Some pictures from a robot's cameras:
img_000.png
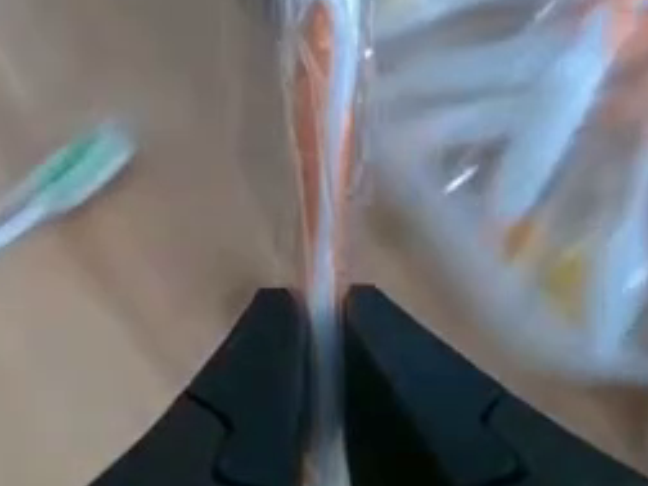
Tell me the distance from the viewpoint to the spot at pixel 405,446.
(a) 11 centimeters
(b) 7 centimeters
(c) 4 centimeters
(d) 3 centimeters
(b) 7 centimeters
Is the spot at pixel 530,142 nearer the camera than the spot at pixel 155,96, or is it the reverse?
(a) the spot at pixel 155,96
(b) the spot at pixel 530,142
(b) the spot at pixel 530,142
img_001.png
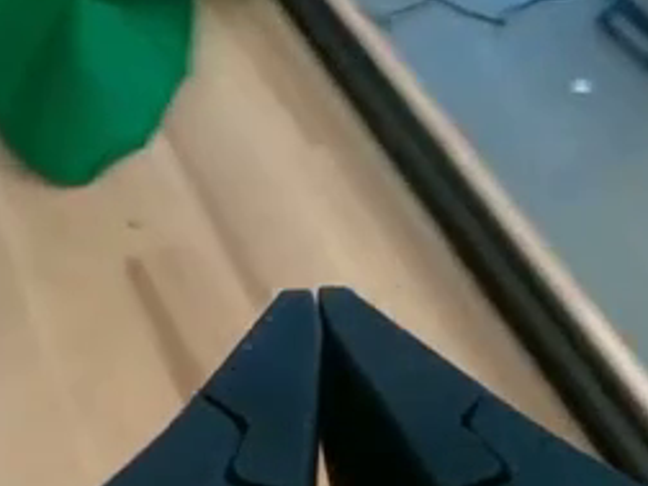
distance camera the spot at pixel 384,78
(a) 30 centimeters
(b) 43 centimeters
(b) 43 centimeters
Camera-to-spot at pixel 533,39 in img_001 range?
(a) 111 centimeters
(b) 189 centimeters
(b) 189 centimeters
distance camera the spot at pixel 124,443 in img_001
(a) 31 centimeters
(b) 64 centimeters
(a) 31 centimeters
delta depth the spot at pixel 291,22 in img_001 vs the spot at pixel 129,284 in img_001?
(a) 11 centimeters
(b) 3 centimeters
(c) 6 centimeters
(a) 11 centimeters
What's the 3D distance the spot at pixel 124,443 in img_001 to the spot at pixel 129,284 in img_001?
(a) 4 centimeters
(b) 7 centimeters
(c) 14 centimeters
(b) 7 centimeters
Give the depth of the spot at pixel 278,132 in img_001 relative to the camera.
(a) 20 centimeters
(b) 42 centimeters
(b) 42 centimeters
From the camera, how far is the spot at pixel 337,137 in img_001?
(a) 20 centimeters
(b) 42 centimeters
(b) 42 centimeters
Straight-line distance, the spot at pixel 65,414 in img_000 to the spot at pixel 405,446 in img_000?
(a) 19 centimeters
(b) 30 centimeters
(a) 19 centimeters
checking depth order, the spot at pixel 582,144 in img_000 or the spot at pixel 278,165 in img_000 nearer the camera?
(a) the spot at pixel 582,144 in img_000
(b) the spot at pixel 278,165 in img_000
(a) the spot at pixel 582,144 in img_000
